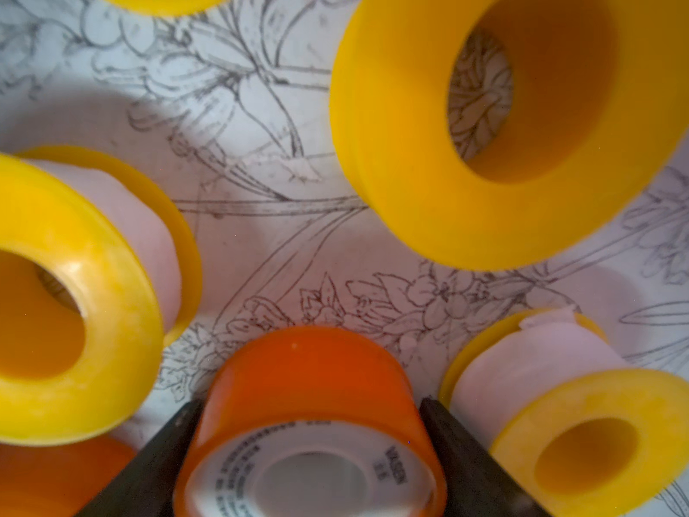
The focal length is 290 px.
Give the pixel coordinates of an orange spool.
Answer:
(307, 385)

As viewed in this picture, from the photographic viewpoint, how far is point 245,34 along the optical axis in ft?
0.19

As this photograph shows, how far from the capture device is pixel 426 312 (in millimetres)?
91

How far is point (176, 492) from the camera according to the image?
65 millimetres

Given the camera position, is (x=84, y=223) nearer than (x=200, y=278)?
Yes

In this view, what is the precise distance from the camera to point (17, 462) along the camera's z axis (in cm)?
6.9

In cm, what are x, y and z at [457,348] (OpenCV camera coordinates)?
(3.5, 2.7, 9.8)

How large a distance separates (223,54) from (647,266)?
128 millimetres

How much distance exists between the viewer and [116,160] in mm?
62

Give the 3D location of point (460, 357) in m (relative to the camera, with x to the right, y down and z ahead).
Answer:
(0.036, 0.029, 0.098)

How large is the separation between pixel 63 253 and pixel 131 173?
2.6 centimetres

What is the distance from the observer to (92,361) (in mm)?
51

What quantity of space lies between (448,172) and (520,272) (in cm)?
5.5

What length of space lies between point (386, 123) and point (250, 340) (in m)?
0.07

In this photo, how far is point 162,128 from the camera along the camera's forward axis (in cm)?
6.2

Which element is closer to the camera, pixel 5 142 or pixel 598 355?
pixel 5 142

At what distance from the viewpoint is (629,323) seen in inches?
4.12
